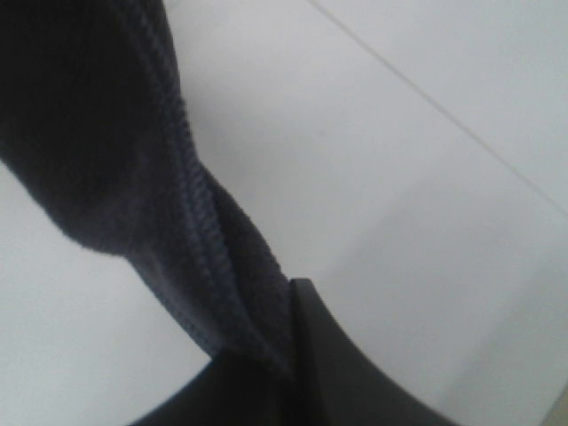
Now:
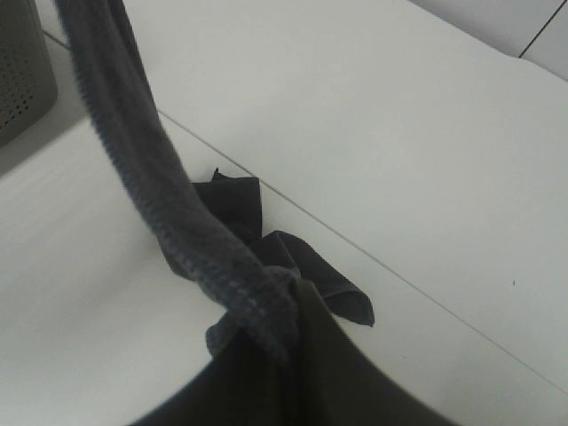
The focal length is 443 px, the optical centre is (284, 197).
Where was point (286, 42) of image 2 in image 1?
out of view
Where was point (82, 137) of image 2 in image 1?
out of view
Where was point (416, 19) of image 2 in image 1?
out of view
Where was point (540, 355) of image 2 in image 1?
out of view
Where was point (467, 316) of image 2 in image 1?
out of view
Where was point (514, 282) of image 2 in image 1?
out of view
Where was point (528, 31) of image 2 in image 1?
out of view
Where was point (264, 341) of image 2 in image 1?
on the gripper
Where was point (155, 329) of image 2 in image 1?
[253, 181]
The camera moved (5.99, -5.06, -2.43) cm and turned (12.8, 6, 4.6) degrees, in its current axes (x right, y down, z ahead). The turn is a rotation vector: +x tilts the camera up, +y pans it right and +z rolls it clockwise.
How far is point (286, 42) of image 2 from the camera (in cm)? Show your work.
Same point in image 1: out of view, so can't triangulate
Depth by eye ≈ 76.5 cm
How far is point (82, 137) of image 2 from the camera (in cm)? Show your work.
Same point in image 1: out of view, so can't triangulate
Depth by eye ≈ 59.1 cm
